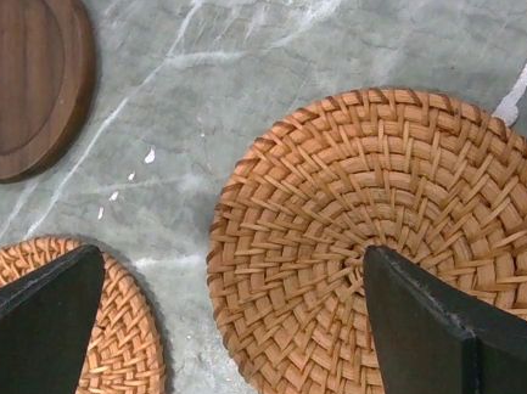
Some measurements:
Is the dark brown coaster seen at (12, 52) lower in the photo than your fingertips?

No.

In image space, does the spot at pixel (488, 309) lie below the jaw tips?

Yes.

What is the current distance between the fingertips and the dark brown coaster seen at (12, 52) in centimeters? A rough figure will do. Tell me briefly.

Something like 13cm.

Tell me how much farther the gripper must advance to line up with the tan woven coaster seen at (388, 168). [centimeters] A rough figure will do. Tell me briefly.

2cm.

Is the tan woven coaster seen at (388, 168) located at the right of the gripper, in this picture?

yes

